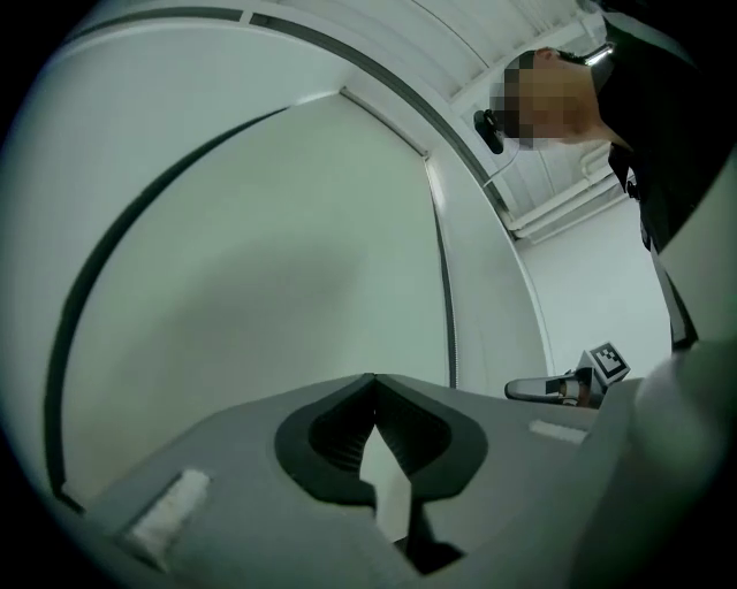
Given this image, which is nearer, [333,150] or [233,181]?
[233,181]

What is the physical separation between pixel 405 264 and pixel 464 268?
0.787 feet

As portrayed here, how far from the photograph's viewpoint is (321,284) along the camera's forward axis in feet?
0.929

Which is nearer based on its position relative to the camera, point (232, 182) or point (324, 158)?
point (232, 182)

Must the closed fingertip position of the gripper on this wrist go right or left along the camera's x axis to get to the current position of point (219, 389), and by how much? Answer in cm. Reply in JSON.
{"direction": "left", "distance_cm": 18.3}

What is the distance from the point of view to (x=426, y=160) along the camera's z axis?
100.6cm

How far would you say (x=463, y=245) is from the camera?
57.1 centimetres

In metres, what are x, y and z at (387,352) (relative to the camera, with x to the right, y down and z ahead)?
(0.036, 0.115, 0.322)

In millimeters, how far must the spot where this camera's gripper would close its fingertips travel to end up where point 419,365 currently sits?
296

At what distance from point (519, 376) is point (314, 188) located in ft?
2.036

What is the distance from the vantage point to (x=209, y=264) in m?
0.185

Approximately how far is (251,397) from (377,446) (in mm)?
217

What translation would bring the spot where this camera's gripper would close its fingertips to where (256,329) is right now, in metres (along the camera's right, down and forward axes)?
(-0.155, -0.005, 0.093)

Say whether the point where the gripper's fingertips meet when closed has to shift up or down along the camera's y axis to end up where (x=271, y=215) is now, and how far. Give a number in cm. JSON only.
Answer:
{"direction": "up", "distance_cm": 18.6}

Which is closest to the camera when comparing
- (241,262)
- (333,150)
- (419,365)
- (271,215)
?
(241,262)

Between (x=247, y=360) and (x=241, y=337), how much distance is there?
3.0 centimetres

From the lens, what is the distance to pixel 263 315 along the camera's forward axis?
0.700 ft

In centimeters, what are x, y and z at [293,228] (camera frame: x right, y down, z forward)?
(-13.2, -11.3, 28.1)

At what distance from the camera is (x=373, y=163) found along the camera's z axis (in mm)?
543

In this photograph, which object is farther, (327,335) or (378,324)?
(378,324)

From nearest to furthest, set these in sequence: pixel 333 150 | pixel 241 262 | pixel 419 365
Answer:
pixel 241 262, pixel 419 365, pixel 333 150

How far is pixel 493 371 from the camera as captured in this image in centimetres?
35.1

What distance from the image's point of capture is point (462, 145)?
3.487ft

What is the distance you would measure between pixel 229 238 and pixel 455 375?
579 mm

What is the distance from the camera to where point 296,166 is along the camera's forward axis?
0.328 meters

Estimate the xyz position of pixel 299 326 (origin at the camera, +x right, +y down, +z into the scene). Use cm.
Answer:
(-9.9, 4.9, 24.1)

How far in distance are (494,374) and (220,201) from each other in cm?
65.8
